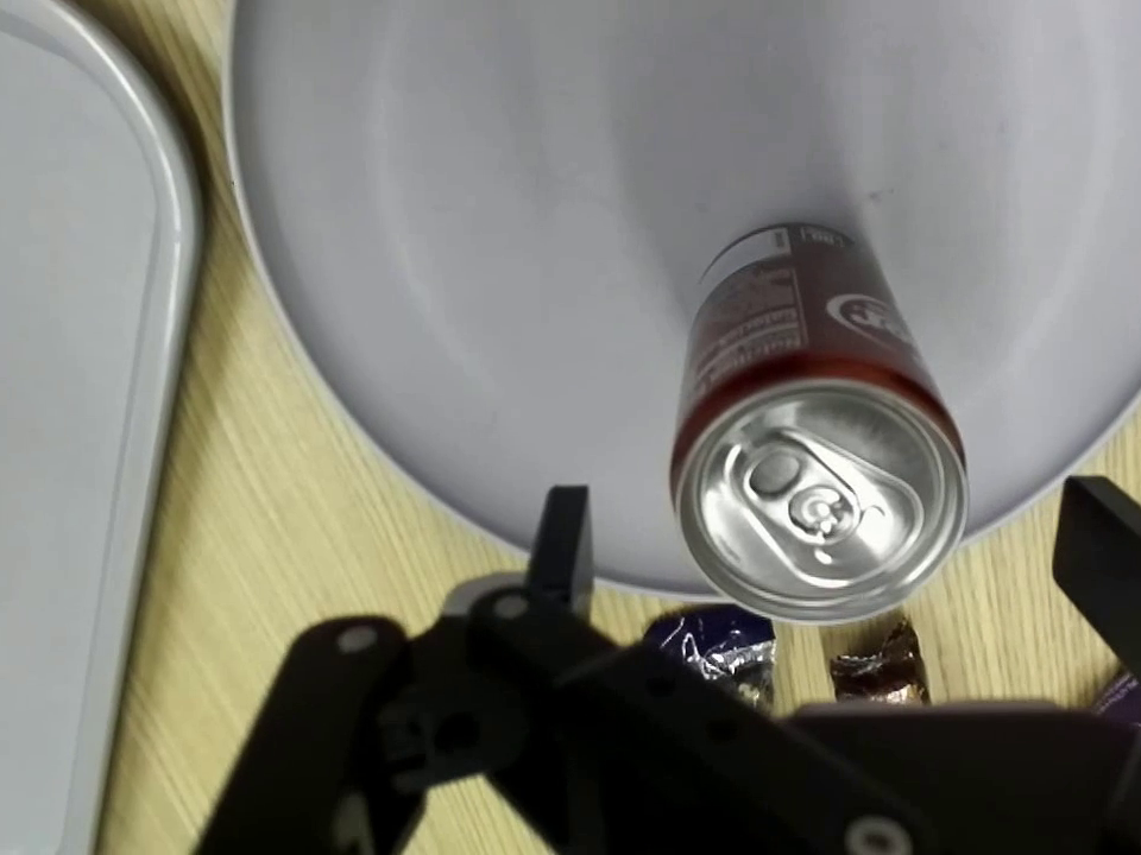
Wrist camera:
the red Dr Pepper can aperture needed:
5.3 centimetres
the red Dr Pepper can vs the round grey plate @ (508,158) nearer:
the red Dr Pepper can
